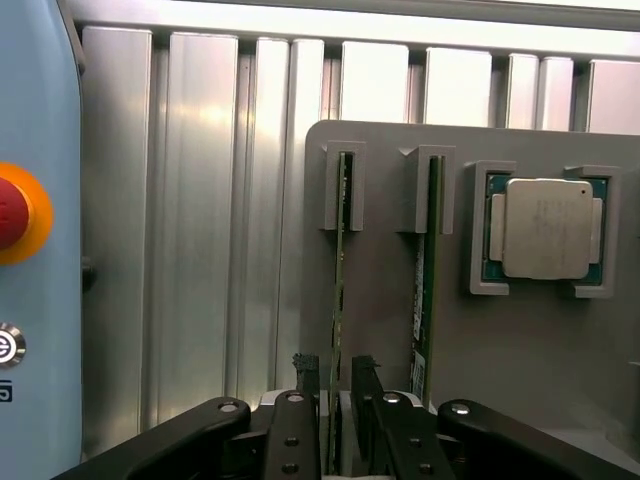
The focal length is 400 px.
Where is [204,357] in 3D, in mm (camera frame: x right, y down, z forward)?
(-55, 54, 187)

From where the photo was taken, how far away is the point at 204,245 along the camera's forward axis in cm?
18.5

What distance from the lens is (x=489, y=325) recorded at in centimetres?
18.2

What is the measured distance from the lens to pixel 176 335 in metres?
0.186

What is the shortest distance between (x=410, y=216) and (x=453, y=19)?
101mm

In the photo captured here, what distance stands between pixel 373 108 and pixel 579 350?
0.493 ft

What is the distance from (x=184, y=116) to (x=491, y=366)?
0.185m

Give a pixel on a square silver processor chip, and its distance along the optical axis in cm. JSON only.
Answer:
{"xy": [545, 228], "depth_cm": 16.7}

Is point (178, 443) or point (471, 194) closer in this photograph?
point (178, 443)

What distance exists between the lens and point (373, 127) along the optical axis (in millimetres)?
179

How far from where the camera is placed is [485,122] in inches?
7.32

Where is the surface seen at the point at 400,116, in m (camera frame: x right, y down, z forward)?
(0.038, -0.060, 0.185)

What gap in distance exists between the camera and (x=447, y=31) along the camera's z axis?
0.185m

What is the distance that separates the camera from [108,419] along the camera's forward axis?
0.608ft

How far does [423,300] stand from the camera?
16.6 centimetres

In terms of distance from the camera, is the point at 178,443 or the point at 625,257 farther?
the point at 625,257

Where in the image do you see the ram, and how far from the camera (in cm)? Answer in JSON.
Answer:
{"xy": [338, 259], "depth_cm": 15.8}

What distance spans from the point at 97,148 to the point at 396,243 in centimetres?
14.4
